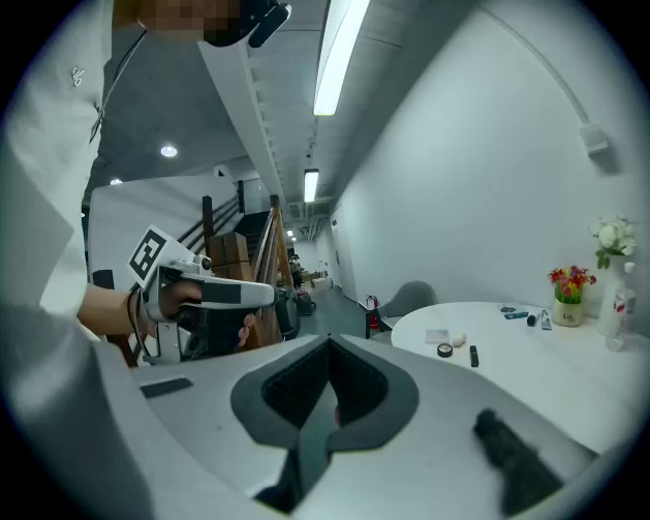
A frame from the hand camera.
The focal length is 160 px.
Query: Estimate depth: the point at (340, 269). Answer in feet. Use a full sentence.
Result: The point at (340, 269) sits 12.6 ft from the camera.
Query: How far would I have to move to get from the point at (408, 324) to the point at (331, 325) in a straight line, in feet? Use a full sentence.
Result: The estimated distance from the point at (331, 325) to the point at (408, 324) is 6.6 ft.
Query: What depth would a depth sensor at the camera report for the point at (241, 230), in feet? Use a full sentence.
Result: The point at (241, 230) lies at roughly 12.6 ft from the camera.
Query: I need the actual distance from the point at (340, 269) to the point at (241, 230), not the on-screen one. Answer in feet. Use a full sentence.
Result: The segment joining the point at (340, 269) and the point at (241, 230) has a length of 9.2 ft.
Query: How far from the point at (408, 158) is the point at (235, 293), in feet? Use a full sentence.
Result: A straight line from the point at (235, 293) to the point at (408, 158) would be 4.5 ft long.
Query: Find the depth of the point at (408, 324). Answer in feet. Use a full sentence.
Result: The z-distance from the camera to the point at (408, 324) is 2.0 ft.
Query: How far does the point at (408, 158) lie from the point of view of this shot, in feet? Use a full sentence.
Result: The point at (408, 158) is at a depth of 3.2 ft.
